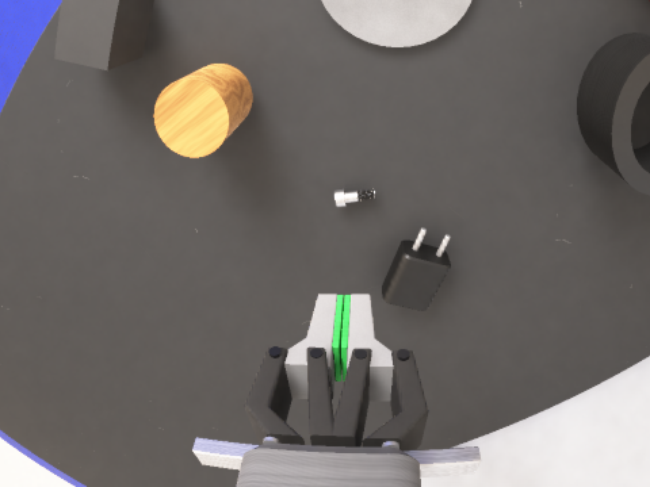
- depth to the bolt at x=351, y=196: 271 millimetres
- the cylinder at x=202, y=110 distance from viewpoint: 202 millimetres
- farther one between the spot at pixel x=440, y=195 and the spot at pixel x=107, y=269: the spot at pixel x=107, y=269
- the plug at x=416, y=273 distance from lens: 284 millimetres
